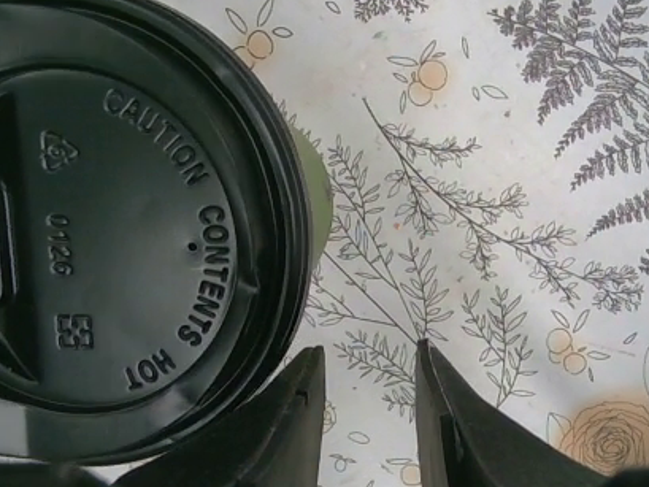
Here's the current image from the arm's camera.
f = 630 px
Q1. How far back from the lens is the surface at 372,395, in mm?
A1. 236 millimetres

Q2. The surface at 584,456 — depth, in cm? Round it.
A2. 23 centimetres

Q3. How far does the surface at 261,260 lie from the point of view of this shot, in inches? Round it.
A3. 4 inches

